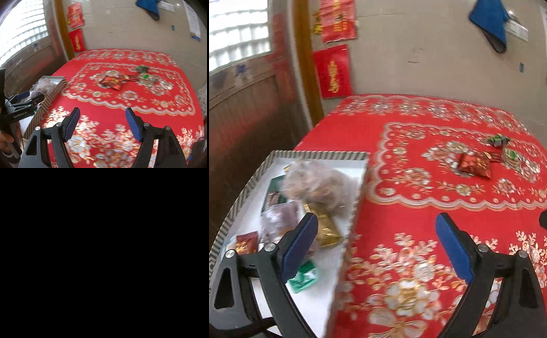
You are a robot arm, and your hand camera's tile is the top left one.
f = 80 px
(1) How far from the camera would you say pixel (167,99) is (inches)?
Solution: 8.0 in, roughly.
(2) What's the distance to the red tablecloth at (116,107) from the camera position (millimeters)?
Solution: It's roughly 227 mm from the lens.
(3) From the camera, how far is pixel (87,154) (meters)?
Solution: Its depth is about 0.136 m.
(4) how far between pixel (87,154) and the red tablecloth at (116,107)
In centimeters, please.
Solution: Roughly 15.6 cm.
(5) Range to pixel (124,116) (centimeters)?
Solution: I'd say 20.1 cm.
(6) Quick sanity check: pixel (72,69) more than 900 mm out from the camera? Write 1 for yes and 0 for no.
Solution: 0
